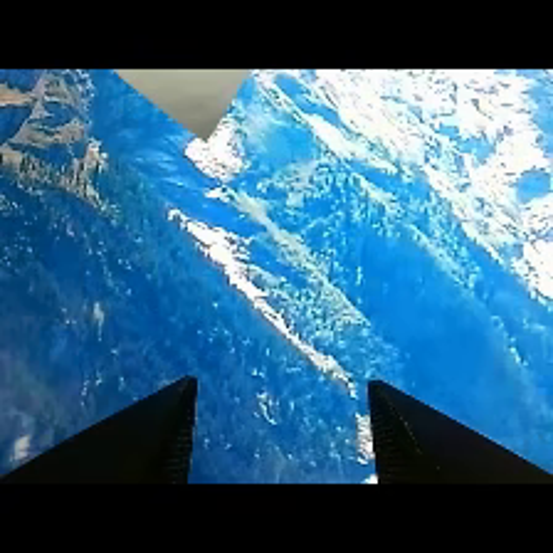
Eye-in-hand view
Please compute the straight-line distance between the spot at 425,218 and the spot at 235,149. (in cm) The distance is about 11.3 cm.
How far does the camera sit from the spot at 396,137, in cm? Its depth is about 31.2 cm.
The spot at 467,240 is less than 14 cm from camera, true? no
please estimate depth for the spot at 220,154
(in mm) About 324 mm from the camera.
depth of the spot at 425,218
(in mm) It's 310 mm away.
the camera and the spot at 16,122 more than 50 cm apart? no
